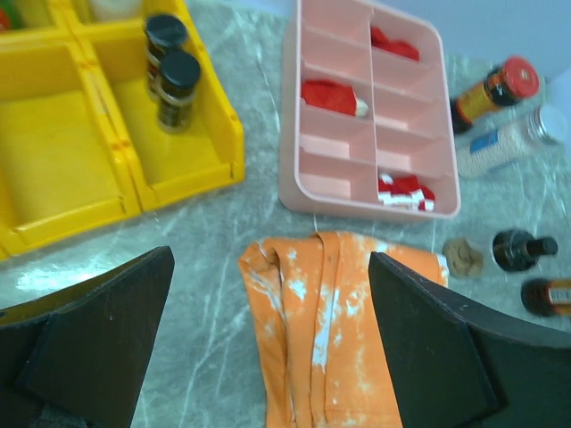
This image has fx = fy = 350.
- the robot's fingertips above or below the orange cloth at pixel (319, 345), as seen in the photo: above
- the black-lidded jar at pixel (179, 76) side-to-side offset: left 9.7 centimetres
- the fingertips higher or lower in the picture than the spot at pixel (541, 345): higher
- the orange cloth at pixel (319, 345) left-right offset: right 4.5 centimetres
